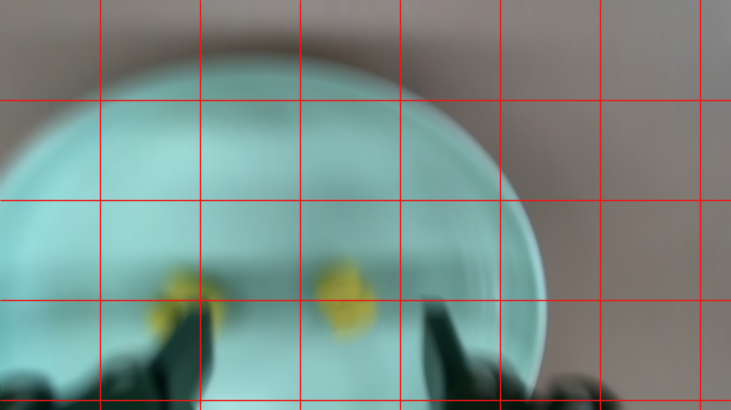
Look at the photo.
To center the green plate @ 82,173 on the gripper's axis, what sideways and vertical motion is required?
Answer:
79mm to the left and 52mm up
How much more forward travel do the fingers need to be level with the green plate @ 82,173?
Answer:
around 5mm
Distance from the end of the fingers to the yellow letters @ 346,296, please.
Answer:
around 22mm
